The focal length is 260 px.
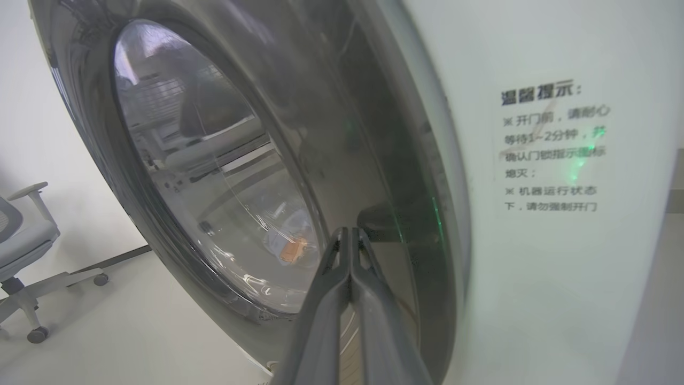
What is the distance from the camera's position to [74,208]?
4.381ft

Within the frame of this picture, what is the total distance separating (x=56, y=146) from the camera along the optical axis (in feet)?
3.964

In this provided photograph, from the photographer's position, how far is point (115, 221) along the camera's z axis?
1418 millimetres

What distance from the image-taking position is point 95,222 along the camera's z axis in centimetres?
138.9

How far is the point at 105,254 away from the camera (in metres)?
1.465

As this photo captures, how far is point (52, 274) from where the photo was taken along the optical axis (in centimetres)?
141.8
